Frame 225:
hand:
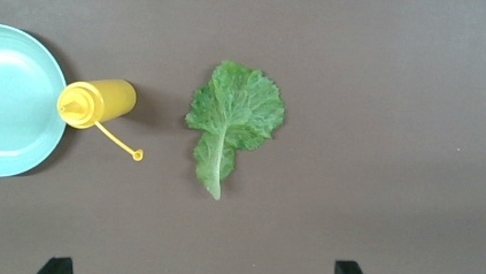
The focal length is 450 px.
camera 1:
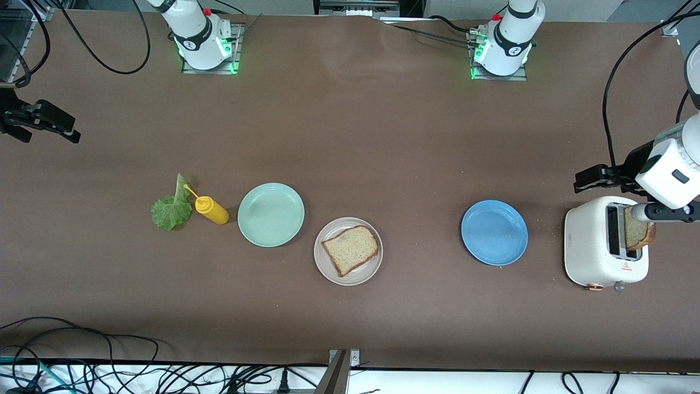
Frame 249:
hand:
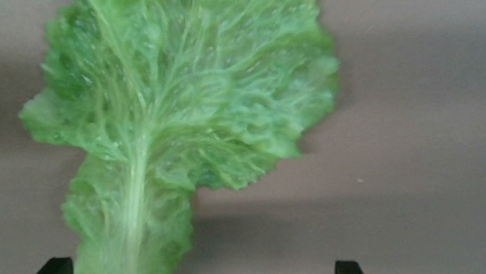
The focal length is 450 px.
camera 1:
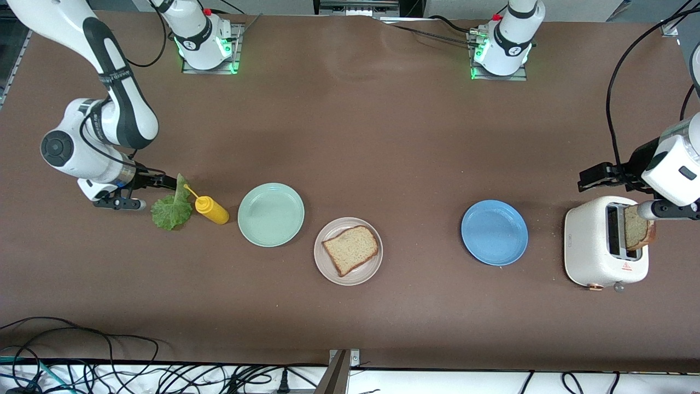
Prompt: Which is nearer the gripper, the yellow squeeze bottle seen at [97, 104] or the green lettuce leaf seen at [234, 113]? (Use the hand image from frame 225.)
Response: the yellow squeeze bottle

